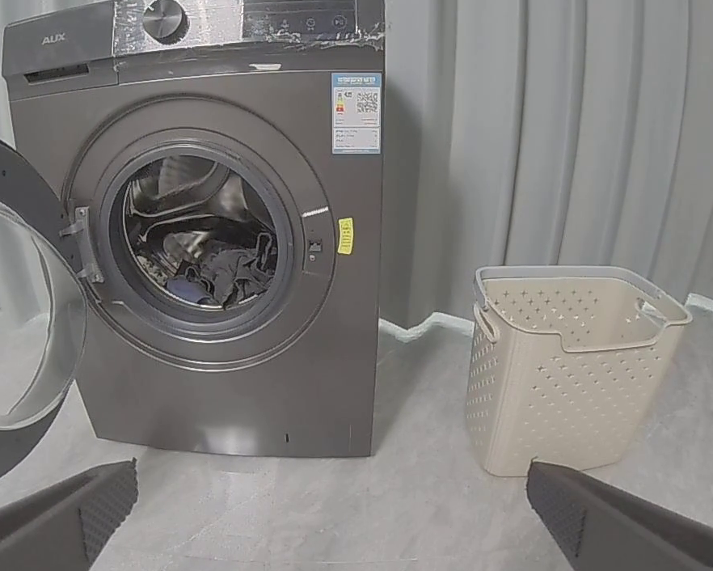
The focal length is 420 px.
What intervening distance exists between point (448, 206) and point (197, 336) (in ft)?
2.679

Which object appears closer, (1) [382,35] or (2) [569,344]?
(1) [382,35]

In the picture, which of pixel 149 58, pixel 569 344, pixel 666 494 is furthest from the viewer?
pixel 569 344

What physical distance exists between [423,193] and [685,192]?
0.953 meters

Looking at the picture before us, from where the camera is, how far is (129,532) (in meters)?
0.629

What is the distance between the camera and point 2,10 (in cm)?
79.5

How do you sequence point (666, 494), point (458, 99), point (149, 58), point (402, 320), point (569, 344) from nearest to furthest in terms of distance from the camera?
point (149, 58)
point (666, 494)
point (569, 344)
point (458, 99)
point (402, 320)

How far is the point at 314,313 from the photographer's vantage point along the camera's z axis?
67.8cm

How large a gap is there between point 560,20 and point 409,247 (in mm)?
778

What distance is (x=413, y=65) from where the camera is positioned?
99.8 cm

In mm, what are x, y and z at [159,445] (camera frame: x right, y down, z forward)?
(-409, 344, 802)

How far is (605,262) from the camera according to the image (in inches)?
50.91

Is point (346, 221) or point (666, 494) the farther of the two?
point (666, 494)

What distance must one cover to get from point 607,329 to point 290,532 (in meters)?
0.801

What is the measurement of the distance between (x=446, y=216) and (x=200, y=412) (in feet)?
2.817

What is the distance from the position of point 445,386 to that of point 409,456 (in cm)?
26.5

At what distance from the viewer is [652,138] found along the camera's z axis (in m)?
1.133

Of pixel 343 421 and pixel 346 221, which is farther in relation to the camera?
pixel 343 421

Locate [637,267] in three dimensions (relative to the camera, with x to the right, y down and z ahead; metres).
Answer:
(0.979, -0.051, 1.317)

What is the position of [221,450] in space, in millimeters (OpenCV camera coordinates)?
(-272, 341, 805)

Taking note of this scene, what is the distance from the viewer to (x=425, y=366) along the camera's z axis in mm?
1142

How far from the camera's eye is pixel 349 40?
49.2cm

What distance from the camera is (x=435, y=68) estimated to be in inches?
39.69
